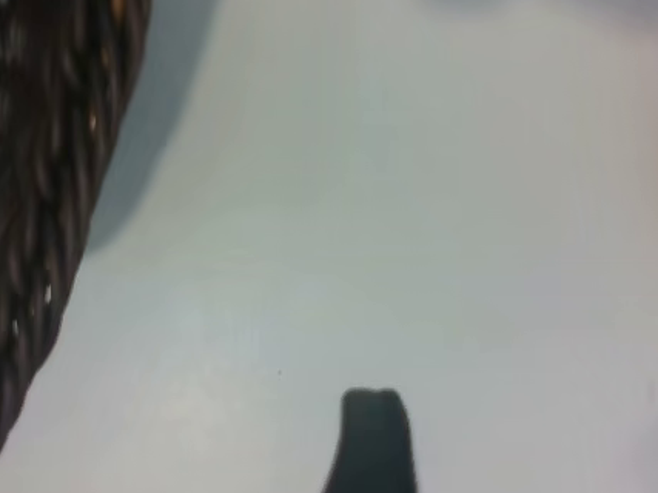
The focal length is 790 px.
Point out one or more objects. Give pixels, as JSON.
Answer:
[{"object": "basket", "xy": [20, 238]}]

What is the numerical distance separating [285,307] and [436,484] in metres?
0.068

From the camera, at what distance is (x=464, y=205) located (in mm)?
230

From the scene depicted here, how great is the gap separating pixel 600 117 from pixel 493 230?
4.3cm

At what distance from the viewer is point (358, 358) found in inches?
9.20

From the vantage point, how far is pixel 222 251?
9.03 inches

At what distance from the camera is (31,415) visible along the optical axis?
23.3 centimetres

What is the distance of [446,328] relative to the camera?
0.766 feet

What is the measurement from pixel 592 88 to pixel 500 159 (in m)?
0.032

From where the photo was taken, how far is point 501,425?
0.237m

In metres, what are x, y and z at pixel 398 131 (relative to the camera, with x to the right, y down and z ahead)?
(0.020, -0.033, 0.227)

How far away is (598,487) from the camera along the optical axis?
24.0 cm

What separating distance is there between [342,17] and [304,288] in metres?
0.079

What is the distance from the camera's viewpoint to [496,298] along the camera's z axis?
23.3cm

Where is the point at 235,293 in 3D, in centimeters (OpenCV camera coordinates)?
(-2.8, 1.4, 23.1)
